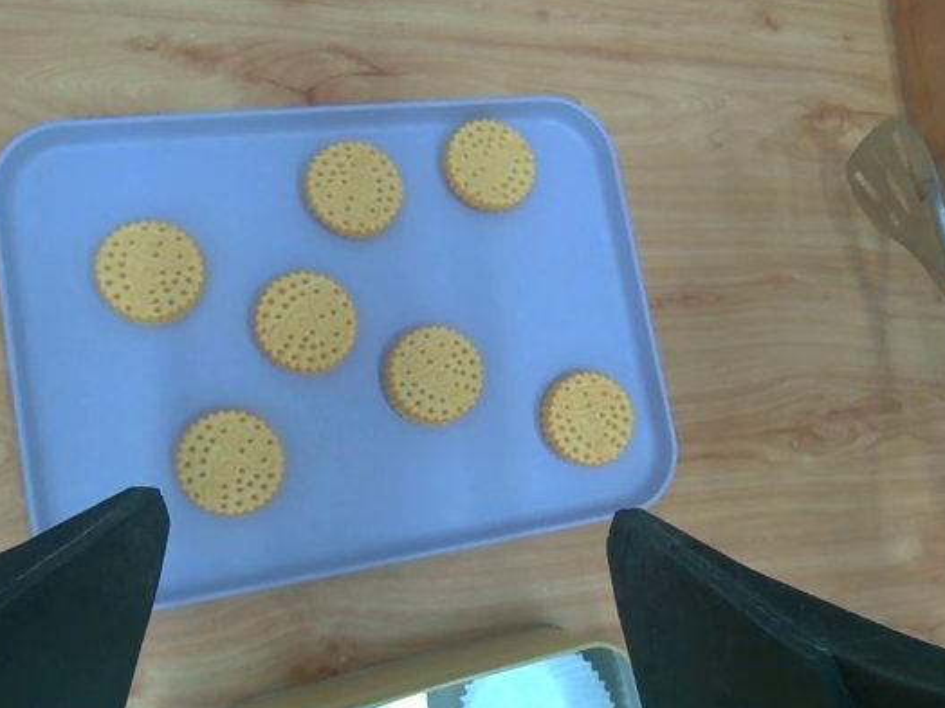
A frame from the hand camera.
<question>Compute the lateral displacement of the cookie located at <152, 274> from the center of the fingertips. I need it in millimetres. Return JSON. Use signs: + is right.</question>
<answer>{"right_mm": -109}</answer>
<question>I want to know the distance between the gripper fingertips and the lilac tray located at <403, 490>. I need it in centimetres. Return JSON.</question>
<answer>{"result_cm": 22.3}</answer>
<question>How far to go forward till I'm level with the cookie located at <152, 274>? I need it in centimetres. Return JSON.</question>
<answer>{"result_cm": 19.2}</answer>
